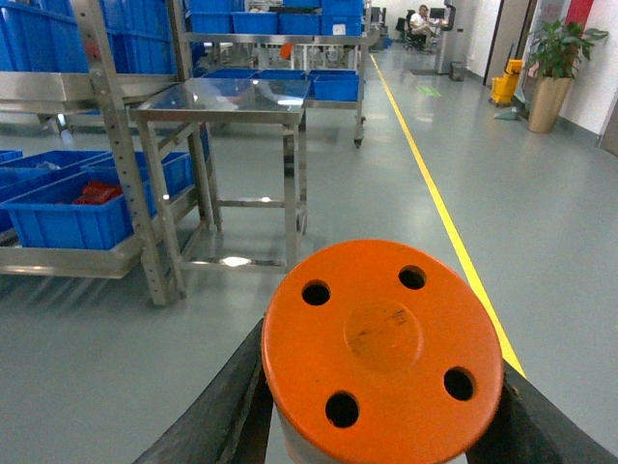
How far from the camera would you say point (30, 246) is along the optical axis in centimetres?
129.2

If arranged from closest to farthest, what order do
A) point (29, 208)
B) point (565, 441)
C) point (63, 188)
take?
point (565, 441)
point (29, 208)
point (63, 188)

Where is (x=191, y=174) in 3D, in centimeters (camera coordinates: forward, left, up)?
(208.6, 67.7, 35.6)

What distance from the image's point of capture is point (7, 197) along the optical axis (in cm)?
142.4

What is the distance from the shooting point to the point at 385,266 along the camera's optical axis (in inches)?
2.94

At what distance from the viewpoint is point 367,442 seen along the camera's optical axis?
0.201 feet

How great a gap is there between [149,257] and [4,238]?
1.602 feet

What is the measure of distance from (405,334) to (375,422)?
16mm

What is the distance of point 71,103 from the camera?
1.043m

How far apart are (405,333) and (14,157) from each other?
2.578m

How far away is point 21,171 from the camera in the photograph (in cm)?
165.7

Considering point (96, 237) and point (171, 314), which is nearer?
point (96, 237)

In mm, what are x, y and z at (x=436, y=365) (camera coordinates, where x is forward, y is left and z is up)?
(67, -21, -22)

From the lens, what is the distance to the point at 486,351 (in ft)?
0.225

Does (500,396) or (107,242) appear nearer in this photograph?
(500,396)

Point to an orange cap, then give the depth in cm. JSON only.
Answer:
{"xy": [381, 338], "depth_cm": 6.9}

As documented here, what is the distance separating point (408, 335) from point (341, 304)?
1.3 cm

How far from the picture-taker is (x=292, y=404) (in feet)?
0.211
